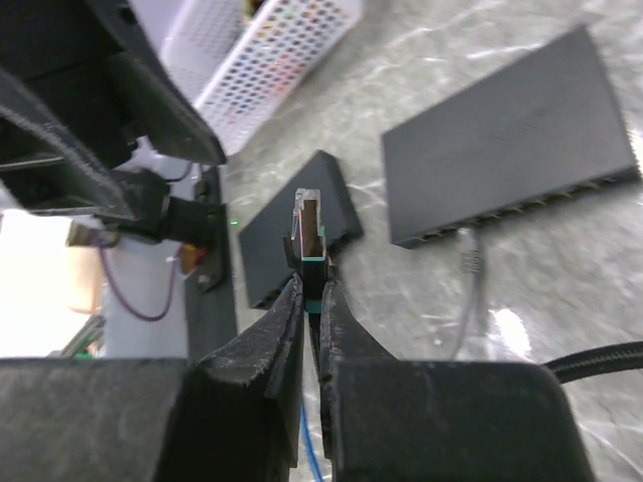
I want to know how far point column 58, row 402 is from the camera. 0.032 m
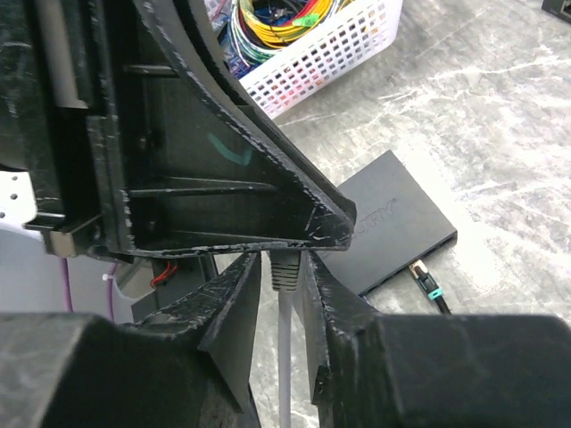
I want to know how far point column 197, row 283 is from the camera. 0.401 m
